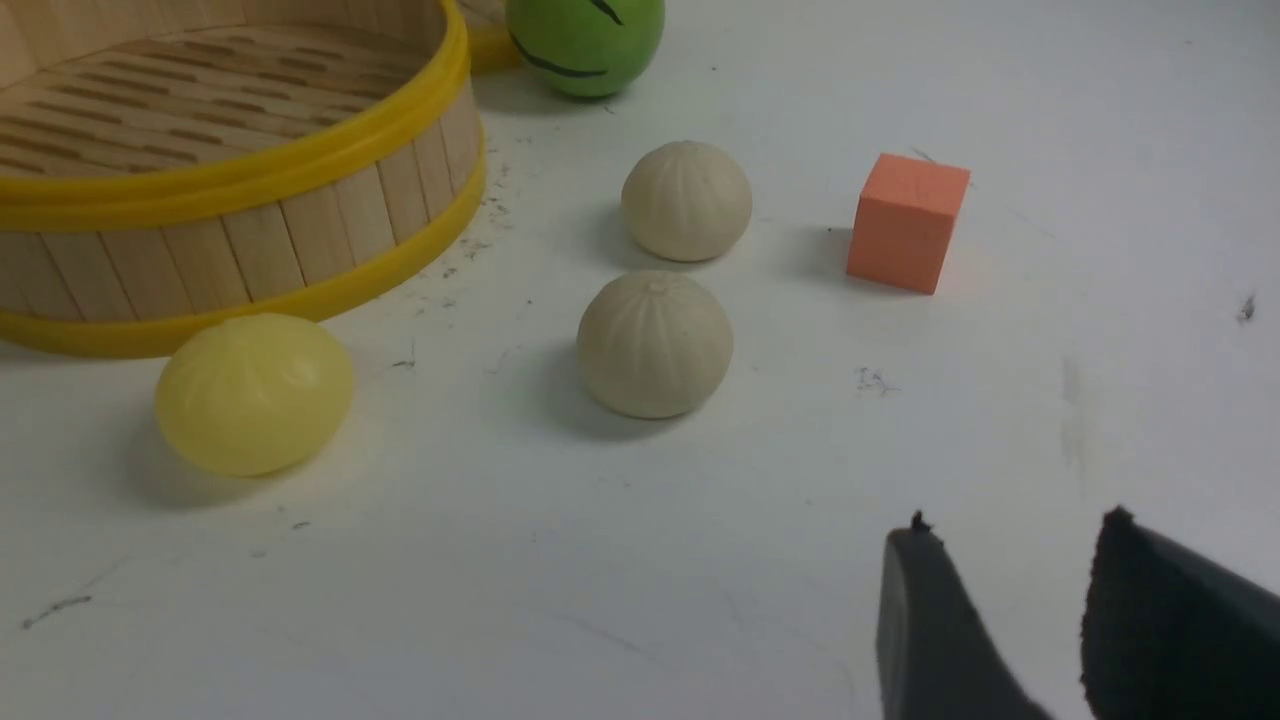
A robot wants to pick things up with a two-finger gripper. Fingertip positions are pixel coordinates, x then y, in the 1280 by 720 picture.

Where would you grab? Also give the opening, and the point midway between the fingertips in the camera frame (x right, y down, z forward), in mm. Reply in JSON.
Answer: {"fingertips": [[139, 482], [375, 355]], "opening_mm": 78, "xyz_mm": [-122, 12, 282]}

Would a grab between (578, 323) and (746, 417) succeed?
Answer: Yes

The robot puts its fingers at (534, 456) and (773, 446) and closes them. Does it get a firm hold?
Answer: No

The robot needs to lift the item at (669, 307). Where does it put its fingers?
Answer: [[551, 375], [756, 378]]

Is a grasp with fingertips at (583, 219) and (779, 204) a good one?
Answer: Yes

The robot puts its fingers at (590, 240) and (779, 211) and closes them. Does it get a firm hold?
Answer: Yes

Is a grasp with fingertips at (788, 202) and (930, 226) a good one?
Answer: No

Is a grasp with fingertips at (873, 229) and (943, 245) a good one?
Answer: No

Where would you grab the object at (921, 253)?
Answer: [[831, 228], [979, 263]]

